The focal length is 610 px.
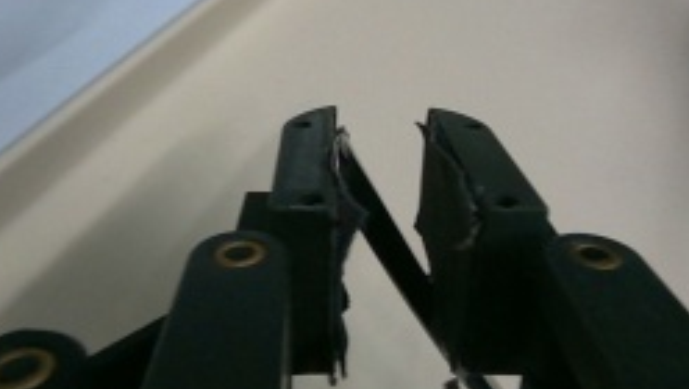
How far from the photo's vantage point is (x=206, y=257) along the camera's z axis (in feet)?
0.23

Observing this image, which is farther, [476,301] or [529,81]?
[529,81]

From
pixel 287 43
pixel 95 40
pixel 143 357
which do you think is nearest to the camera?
pixel 143 357

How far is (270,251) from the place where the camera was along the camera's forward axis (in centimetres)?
7.1

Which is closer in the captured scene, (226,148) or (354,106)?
(226,148)

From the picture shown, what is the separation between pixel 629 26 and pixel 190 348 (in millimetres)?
266

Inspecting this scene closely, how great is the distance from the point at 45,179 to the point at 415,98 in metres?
0.10

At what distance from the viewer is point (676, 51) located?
27.5cm

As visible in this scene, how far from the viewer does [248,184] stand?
140 millimetres

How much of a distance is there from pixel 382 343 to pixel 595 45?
0.17m

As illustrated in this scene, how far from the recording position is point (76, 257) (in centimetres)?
11.5

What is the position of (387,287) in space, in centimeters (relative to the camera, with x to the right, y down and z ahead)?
(1.0, 2.2, 14.7)

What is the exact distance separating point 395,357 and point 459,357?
5.8 cm

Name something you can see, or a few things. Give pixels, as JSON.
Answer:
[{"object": "thin handle", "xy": [390, 237]}]

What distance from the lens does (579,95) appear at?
22.3 cm

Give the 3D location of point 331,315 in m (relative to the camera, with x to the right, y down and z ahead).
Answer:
(-0.002, 0.016, 0.081)

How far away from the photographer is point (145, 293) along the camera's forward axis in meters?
0.12

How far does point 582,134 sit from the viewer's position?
0.21 metres
